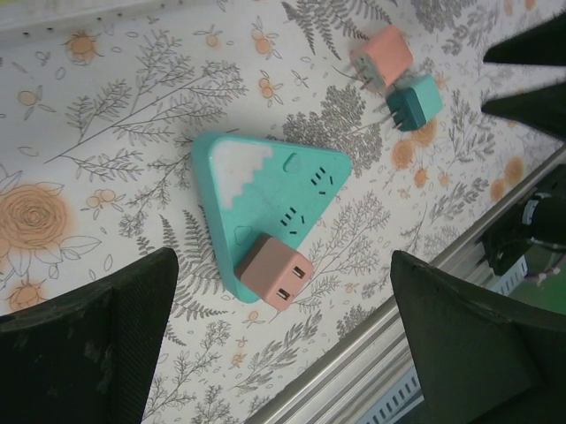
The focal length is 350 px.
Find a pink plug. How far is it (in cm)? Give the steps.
Pixel: (380, 62)
Opposite edges: (368, 42), (396, 79)
Apparent size = √((396 - 368)² + (79 - 42)²) = 46 px
Physical size ≈ 4.1 cm
Depth = focal length × physical size / apparent size = 350 × 4.1 / 46 = 31.2 cm
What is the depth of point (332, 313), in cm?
35.5
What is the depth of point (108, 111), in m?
0.24
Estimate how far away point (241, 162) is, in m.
0.24
